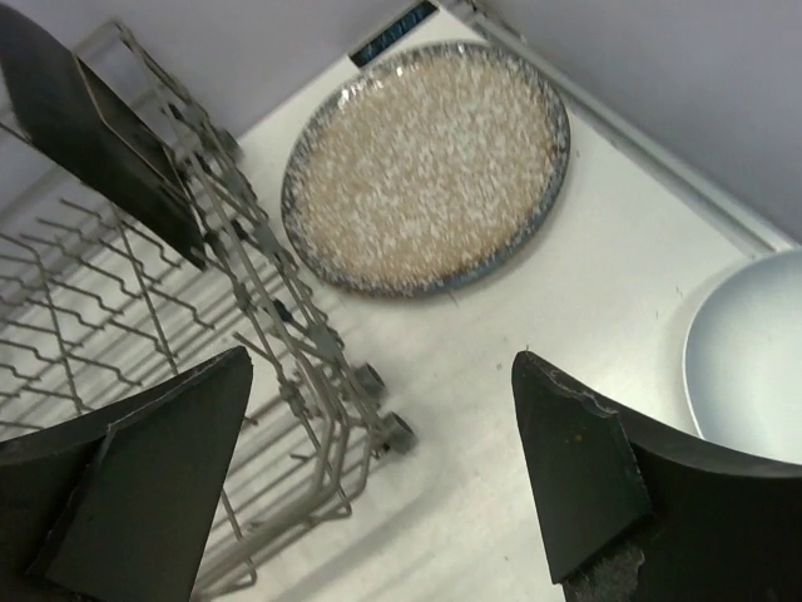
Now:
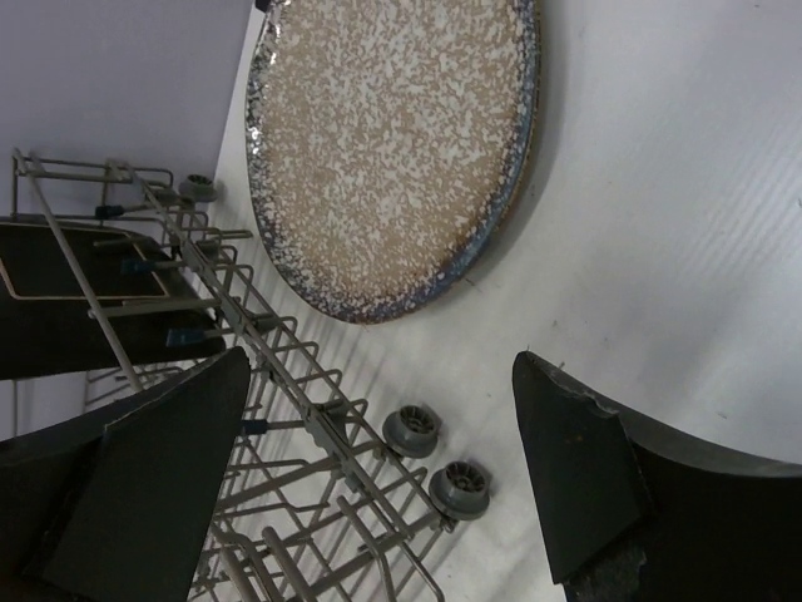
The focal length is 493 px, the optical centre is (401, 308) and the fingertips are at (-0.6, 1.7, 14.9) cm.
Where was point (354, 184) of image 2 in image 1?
[386, 203]
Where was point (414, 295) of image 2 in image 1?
[412, 288]
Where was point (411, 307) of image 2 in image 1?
[409, 295]
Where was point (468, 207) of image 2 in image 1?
[475, 249]
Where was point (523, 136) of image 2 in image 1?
[534, 224]
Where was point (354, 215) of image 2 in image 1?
[376, 221]
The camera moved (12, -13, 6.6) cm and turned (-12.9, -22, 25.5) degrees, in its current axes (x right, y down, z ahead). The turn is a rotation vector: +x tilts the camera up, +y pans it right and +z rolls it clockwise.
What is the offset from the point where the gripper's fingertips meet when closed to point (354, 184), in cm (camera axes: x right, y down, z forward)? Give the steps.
Same point in image 1: (386, 203)
Lens distortion: small
Corrected for the turn = (386, 203) rotated by (12.9, 22, -25.5) degrees = (505, 48)
Shift in x = 505 - 354 = 151 px
Pixels from centre = 505 - 401 = 104 px
Depth = (focal length · move right - pixels from centre · move ahead) / shift = (493 · 12 - 104 · 6.6) / 151 = (5916 - 686.4) / 151 = 5229.6 / 151 = 34.6 cm
Right of the camera = (x - centre x) · depth / focal length = (354 - 401) · 34.6 / 493 = -3.3 cm
Down from the camera = (y - centre y) · depth / focal length = (184 - 308) · 34.6 / 493 = -8.7 cm
Offset = (right, down, depth) - fingertips = (-3.3, -8.7, 34.6) - (-0.6, 1.7, 14.9) = (-2.7, -10.4, 19.7) cm
Between the fingers? no
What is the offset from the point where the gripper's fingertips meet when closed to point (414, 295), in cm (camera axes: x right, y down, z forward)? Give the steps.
Same point in image 1: (412, 288)
Lens distortion: small
Corrected for the turn = (412, 288) rotated by (12.9, 22, -25.5) degrees = (573, 121)
Shift in y = 121 - 295 = -174 px
Pixels from centre = 121 - 308 = -187 px
Depth = (focal length · move down - pixels from centre · move ahead) / shift = (493 · (-13) - (-187) · 6.6) / (-174) = (-6409 - (-1234.2)) / (-174) = -5174.8 / (-174) = 29.7 cm
Right of the camera = (x - centre x) · depth / focal length = (414 - 401) · 29.7 / 493 = 0.8 cm
Down from the camera = (y - centre y) · depth / focal length = (295 - 308) · 29.7 / 493 = -0.8 cm
Offset = (right, down, depth) - fingertips = (0.8, -0.8, 29.7) - (-0.6, 1.7, 14.9) = (1.4, -2.5, 14.8) cm
Between the fingers? no
